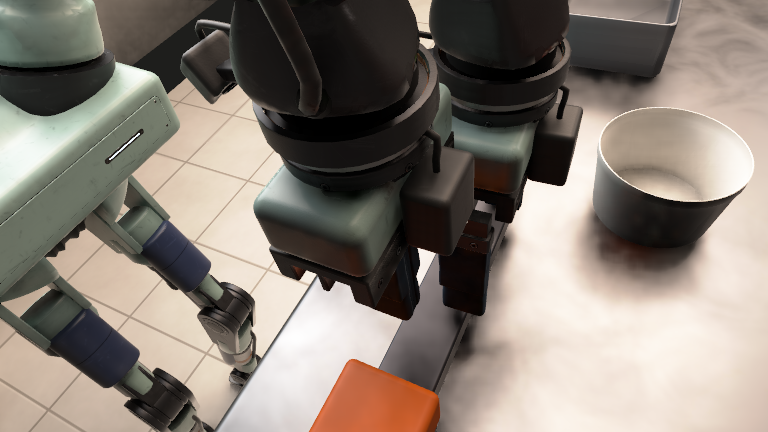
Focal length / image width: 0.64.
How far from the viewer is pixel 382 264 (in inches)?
8.00

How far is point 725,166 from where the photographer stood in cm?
38.2

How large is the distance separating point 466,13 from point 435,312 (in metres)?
0.202

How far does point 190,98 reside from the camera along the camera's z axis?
2212mm

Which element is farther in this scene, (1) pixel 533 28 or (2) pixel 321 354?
(2) pixel 321 354

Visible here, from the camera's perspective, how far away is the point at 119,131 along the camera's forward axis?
620 mm

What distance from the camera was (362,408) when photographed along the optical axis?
278 millimetres

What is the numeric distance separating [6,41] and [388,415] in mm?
589

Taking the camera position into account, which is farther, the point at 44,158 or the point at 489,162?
the point at 44,158

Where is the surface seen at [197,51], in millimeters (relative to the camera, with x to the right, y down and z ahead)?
(-84, -74, 226)

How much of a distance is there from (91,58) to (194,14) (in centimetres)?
238.2

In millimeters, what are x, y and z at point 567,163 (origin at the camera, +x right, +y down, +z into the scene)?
(100, -29, 272)

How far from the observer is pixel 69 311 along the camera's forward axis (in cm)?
72.4

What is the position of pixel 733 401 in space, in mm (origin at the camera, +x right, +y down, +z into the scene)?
(215, 114, 307)

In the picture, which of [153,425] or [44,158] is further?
[153,425]

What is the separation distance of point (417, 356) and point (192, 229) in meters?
1.518

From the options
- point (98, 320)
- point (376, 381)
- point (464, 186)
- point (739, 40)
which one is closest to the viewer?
point (464, 186)

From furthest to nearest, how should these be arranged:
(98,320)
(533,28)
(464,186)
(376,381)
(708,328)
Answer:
(98,320)
(708,328)
(376,381)
(533,28)
(464,186)

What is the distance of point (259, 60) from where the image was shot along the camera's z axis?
5.88 inches

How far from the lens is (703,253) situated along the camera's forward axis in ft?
1.238

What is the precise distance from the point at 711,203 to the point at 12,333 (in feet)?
5.912

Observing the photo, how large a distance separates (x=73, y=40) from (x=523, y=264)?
1.866 ft

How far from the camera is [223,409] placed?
1269 mm
